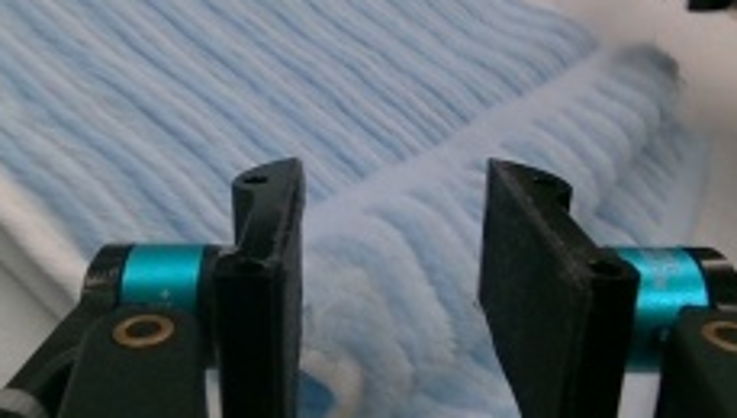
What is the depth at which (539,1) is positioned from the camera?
0.36m

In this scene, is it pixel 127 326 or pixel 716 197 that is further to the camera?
pixel 716 197

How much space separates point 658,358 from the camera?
0.08 metres

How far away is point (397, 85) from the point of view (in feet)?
0.82

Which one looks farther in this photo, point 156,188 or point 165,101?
point 165,101

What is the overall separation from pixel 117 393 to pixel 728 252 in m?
0.26

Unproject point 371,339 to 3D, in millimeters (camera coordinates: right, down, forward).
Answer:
(0, 24, 129)

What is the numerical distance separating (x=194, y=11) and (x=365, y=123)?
0.07m

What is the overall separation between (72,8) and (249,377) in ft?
0.54

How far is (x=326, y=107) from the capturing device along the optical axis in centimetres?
22.3

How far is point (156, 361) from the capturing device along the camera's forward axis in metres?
0.07

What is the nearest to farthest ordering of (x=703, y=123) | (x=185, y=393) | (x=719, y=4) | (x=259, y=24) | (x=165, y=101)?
1. (x=185, y=393)
2. (x=165, y=101)
3. (x=259, y=24)
4. (x=719, y=4)
5. (x=703, y=123)

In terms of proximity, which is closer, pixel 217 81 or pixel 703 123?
pixel 217 81

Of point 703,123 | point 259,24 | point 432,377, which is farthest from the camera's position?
point 703,123

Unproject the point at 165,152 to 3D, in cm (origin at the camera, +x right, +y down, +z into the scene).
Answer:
(-5.3, -1.5, 17.9)

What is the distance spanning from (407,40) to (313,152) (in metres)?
0.09

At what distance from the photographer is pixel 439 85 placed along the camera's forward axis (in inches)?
10.27

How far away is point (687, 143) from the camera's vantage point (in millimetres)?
320

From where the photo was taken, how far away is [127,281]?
8.0 cm

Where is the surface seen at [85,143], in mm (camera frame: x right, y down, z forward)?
(-70, -16, 169)

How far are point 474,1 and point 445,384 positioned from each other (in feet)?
0.71

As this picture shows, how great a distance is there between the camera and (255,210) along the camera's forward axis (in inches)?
3.46

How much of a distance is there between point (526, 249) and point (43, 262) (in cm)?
9.9
